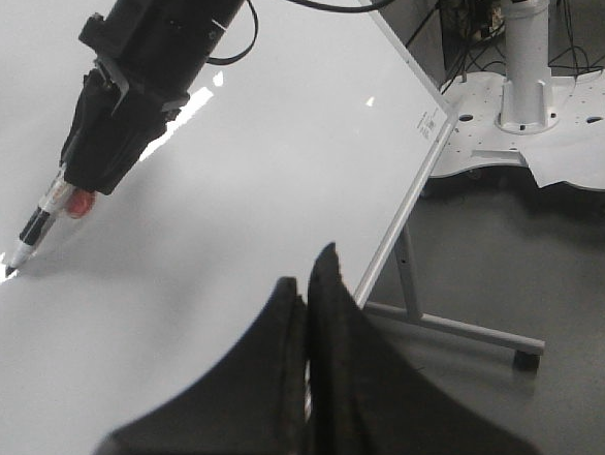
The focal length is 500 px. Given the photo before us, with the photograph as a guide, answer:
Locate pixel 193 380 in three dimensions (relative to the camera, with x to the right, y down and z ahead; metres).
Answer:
(-0.088, 0.122, 0.421)

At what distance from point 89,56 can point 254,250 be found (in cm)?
23.0

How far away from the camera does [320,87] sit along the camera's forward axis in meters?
0.60

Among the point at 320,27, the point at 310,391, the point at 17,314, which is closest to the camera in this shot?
the point at 310,391

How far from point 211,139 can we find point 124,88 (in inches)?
7.27

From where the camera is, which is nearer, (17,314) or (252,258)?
(17,314)

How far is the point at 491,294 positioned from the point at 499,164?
0.66 meters

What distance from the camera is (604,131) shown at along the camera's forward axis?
6.151 feet

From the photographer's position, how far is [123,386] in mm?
391

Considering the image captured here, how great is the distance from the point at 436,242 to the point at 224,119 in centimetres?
138.4

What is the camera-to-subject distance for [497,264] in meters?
1.62

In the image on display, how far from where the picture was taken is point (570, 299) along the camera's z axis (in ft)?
4.76

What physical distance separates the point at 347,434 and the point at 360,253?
52.3 cm

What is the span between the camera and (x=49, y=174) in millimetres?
404

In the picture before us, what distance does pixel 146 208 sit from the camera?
1.440 ft

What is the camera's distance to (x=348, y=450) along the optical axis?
68 mm

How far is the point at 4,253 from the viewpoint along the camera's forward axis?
1.220ft

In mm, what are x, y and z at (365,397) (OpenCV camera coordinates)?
(9, 23, 72)

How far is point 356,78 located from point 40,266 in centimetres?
44.3

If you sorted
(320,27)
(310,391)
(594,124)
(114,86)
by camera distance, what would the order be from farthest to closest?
1. (594,124)
2. (320,27)
3. (114,86)
4. (310,391)

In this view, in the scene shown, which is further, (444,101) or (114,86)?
(444,101)

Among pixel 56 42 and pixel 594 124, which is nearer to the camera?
pixel 56 42

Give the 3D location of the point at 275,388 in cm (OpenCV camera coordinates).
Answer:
(-0.4, 2.3, 7.4)
